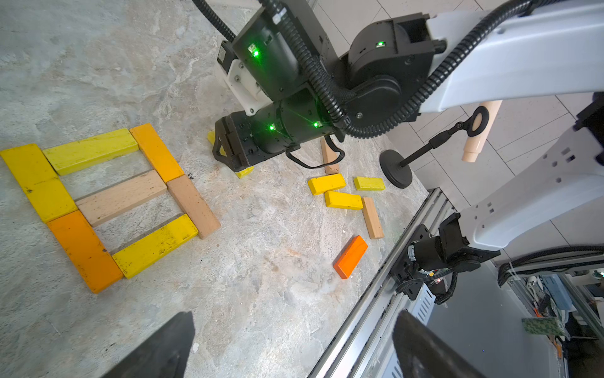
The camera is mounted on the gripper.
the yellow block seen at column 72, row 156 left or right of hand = left
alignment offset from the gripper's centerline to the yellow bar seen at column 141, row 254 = left by 17.7cm, then down by 7.7cm
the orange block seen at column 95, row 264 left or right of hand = left
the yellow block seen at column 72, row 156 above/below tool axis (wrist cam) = up by 1.6cm
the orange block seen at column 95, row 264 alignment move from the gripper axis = left by 21.1cm, then down by 7.2cm
